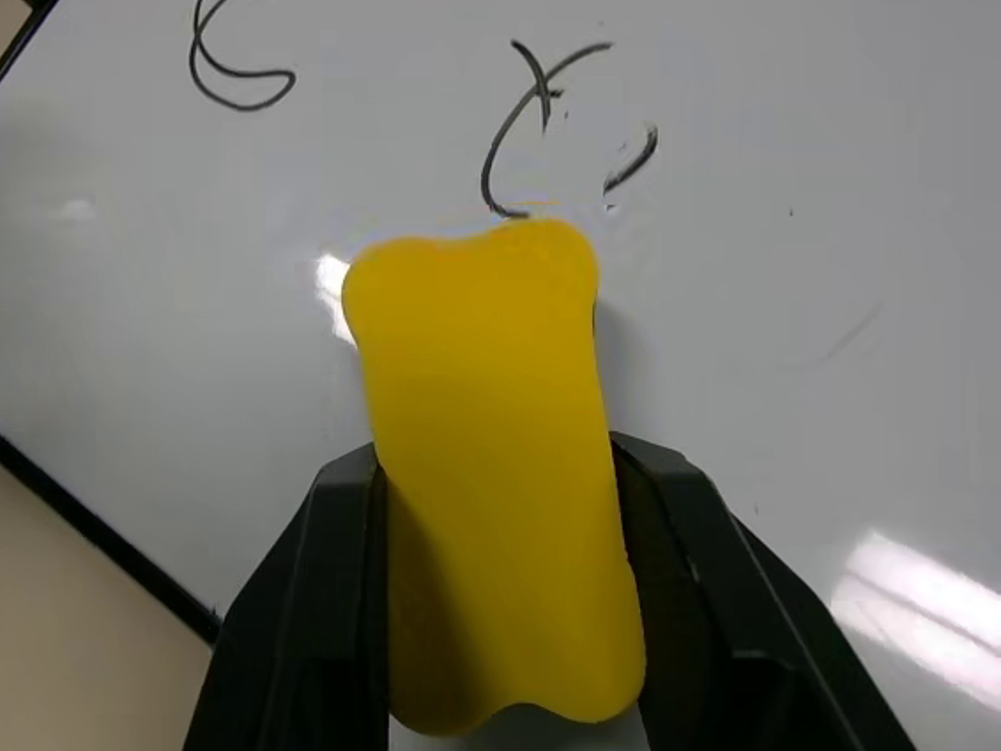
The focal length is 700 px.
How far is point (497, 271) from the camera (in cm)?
9.7
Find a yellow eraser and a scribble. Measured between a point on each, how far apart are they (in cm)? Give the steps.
Yellow eraser: pixel (511, 584), depth: about 8.3 cm
Scribble: pixel (200, 22), depth: about 16.1 cm
Difference across the image: about 12.7 cm
Depth difference = 16.1 - 8.3 = 7.8 cm
Distance = sqrt(difference across the image^2 + depth difference^2) = sqrt(12.7^2 + 7.8^2) = 14.9 cm
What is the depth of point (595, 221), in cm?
12.3
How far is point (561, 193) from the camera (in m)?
0.126
